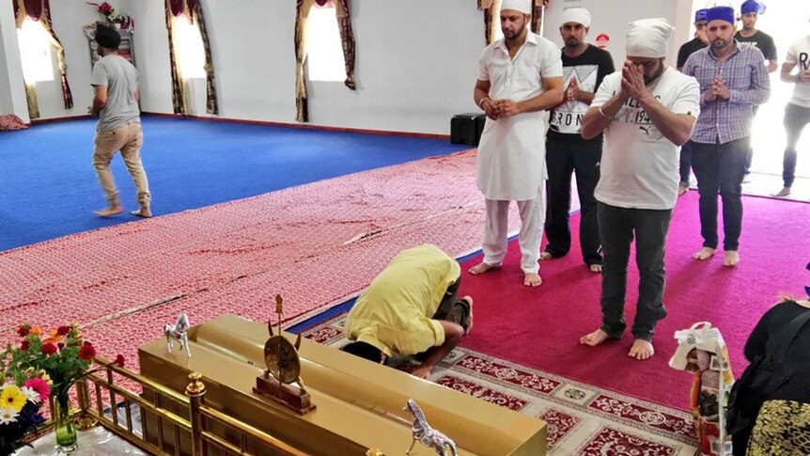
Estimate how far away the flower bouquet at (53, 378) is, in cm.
169.8
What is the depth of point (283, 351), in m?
1.48
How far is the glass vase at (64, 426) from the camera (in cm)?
174.6
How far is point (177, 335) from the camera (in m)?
1.78
